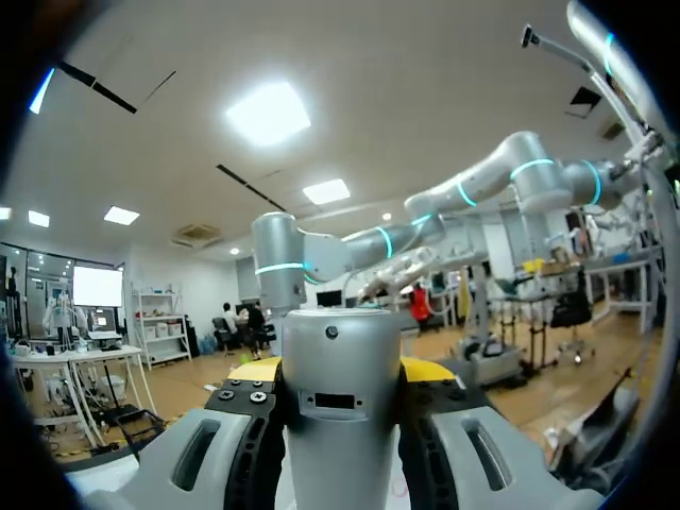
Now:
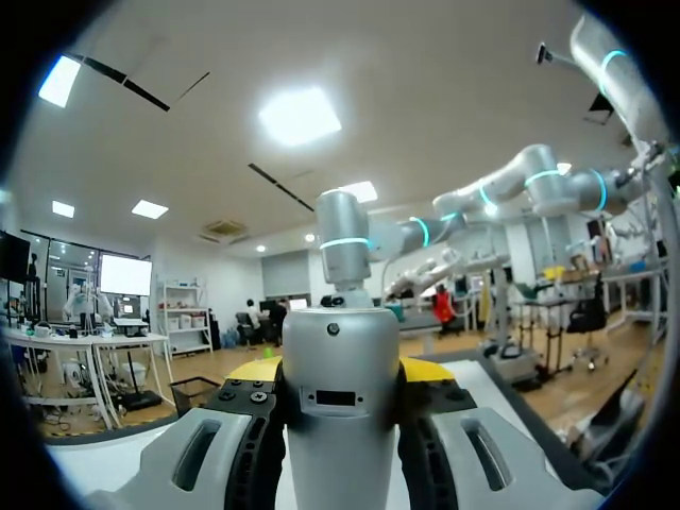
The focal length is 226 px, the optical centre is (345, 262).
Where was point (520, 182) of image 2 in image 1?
[504, 174]
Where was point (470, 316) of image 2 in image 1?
[449, 312]
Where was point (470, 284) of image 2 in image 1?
[447, 280]
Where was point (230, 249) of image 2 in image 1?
[203, 253]
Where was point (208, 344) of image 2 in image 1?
[186, 352]
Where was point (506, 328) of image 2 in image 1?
[486, 324]
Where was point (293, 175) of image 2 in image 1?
[263, 175]
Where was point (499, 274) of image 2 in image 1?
[478, 270]
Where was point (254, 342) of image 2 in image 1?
[232, 347]
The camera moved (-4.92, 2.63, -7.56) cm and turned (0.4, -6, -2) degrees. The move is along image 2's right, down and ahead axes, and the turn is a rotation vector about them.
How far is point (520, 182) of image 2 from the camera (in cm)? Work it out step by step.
Same point in image 1: (504, 174)
Lens distortion: too large to triangulate
Depth ~ 43.7 cm
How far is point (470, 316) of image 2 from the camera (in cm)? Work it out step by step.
Same point in image 1: (449, 312)
Lens distortion: too large to triangulate
Depth ~ 429.7 cm
